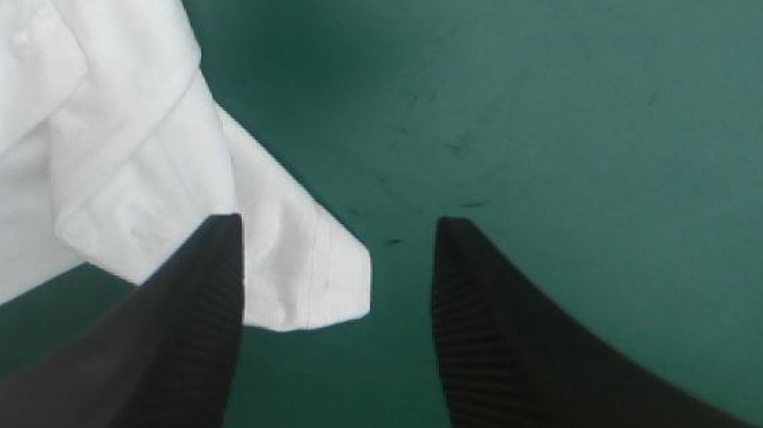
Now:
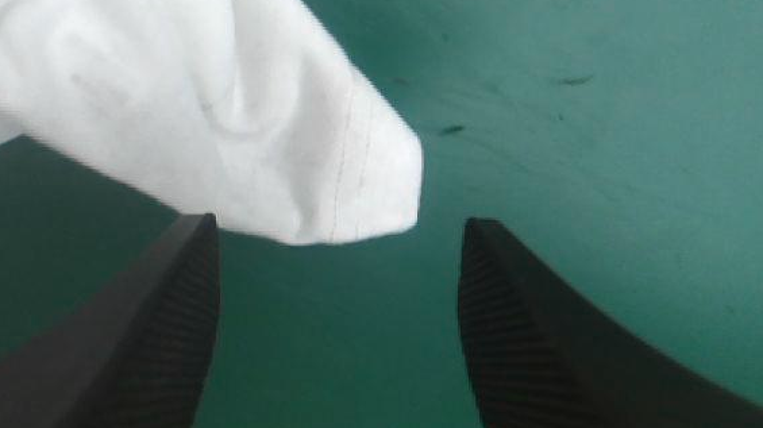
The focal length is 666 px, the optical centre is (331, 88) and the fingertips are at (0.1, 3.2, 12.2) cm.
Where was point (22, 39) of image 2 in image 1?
[101, 211]
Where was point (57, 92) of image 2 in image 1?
[121, 241]
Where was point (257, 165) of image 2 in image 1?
[252, 276]
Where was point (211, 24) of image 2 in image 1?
[219, 187]
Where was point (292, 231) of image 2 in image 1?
[278, 322]
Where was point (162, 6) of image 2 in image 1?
[187, 180]
